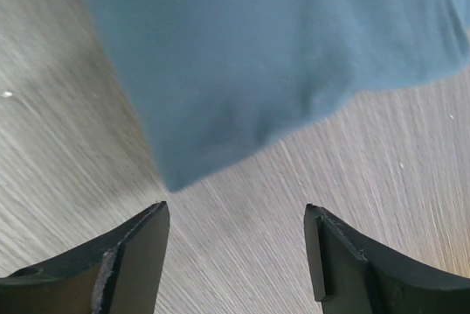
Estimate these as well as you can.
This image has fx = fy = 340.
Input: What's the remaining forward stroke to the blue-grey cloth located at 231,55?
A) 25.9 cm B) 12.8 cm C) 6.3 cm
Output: C
